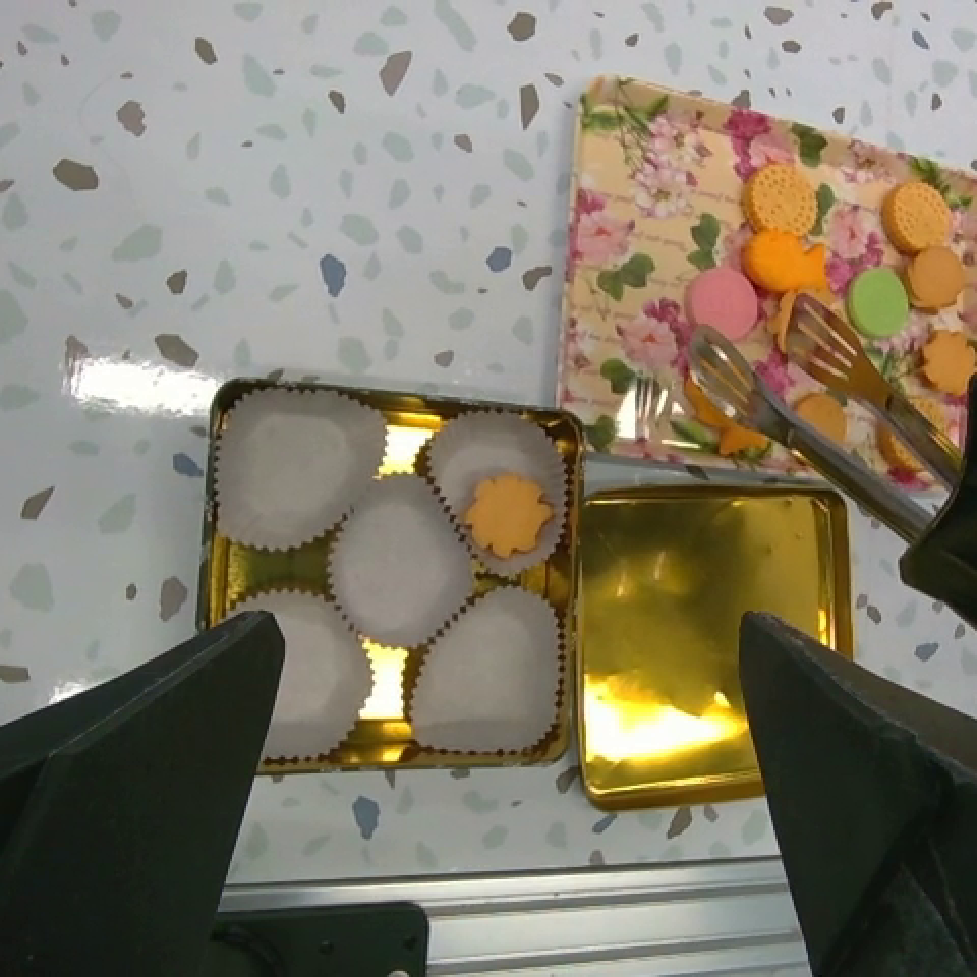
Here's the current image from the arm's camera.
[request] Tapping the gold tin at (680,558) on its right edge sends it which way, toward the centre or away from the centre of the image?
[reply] toward the centre
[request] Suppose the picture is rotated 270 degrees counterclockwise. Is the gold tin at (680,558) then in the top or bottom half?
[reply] bottom
